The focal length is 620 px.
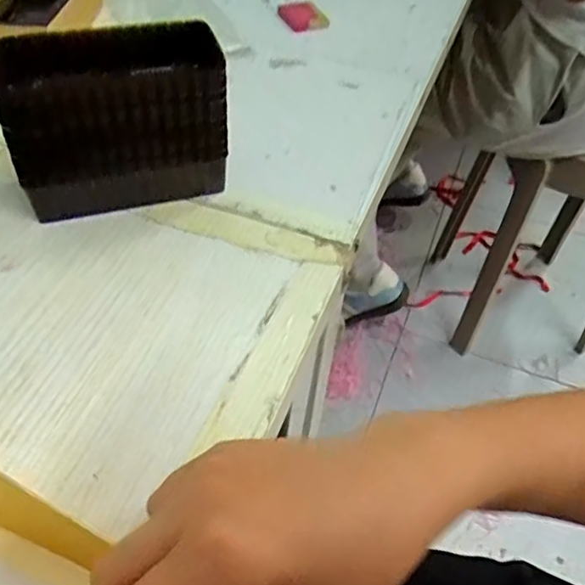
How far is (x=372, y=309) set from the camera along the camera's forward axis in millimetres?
1163

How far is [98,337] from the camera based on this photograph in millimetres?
299

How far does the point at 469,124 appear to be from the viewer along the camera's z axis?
88.3 cm

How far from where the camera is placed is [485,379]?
48.09 inches

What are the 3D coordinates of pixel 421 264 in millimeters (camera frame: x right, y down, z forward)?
(291, -63, 1401)

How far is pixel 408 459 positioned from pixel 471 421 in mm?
53

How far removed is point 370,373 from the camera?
1.15 meters

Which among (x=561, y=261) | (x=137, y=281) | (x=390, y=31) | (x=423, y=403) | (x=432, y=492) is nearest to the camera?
(x=432, y=492)

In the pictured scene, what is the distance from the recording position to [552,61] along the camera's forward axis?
2.718ft

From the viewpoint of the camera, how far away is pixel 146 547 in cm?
19.2

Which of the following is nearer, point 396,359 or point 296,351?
point 296,351

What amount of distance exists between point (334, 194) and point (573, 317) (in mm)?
1103

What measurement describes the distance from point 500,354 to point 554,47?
61.0cm

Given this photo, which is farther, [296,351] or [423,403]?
[423,403]

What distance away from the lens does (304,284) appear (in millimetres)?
330

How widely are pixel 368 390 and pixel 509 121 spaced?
529mm

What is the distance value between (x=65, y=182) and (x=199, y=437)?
6.25 inches

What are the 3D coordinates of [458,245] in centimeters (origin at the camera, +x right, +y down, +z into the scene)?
(39.7, -11.2, 149.3)

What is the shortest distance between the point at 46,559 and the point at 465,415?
0.17 metres

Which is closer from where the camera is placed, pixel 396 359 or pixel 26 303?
pixel 26 303

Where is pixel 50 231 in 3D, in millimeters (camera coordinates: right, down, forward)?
(-135, -34, 348)

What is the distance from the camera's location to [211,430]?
275mm

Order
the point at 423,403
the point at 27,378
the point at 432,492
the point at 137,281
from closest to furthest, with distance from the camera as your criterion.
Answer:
the point at 432,492
the point at 27,378
the point at 137,281
the point at 423,403
